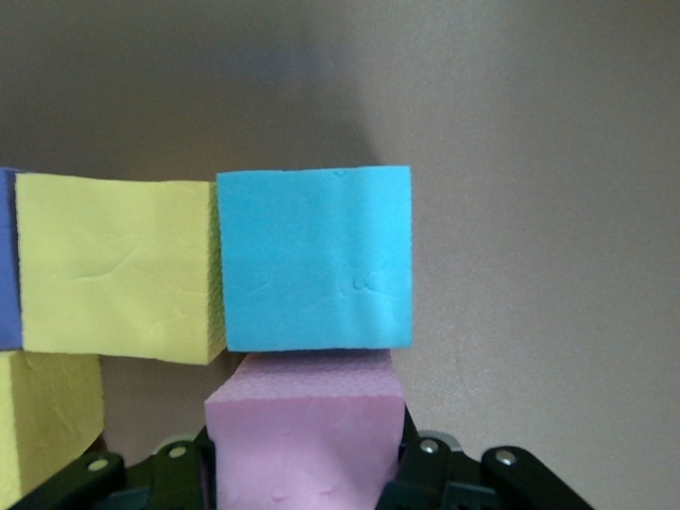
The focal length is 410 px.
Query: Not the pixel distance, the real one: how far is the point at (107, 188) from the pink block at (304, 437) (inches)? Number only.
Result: 3.7
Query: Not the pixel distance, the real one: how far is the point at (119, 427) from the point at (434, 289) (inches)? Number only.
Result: 6.5
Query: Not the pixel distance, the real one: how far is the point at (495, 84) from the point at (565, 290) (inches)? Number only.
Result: 3.9
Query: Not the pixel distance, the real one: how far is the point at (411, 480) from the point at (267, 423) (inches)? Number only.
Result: 1.6
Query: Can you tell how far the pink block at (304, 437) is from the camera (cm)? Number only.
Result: 11.2
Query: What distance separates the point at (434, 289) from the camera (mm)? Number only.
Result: 188
